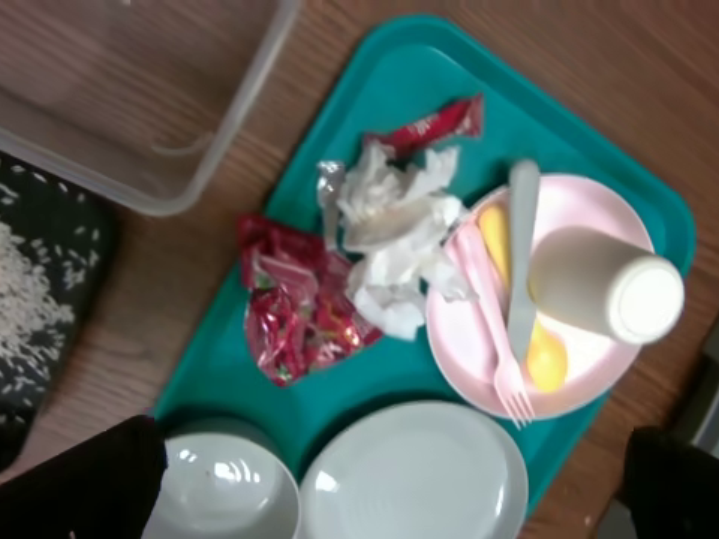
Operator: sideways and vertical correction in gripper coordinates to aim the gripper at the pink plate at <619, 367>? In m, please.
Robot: right: 0.178 / down: 0.167
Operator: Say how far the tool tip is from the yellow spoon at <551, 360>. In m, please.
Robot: 0.313
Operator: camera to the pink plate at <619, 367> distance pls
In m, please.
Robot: 0.386
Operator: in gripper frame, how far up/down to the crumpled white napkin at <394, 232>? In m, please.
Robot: down: 0.034
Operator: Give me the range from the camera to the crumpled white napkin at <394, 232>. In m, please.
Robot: 0.287
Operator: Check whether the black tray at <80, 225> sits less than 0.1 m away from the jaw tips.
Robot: No
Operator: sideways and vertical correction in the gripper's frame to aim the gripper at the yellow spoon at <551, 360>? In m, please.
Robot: right: 0.123 / down: 0.158
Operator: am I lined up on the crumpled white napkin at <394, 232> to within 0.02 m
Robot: No
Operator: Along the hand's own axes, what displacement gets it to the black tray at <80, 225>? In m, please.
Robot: left: 0.196 / down: 0.034 / forward: 0.211
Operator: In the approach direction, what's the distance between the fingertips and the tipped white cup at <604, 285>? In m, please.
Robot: 0.190
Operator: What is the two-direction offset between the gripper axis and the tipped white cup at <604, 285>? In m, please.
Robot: right: 0.127 / down: 0.065
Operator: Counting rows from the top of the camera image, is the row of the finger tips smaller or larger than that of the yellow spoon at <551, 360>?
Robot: Larger
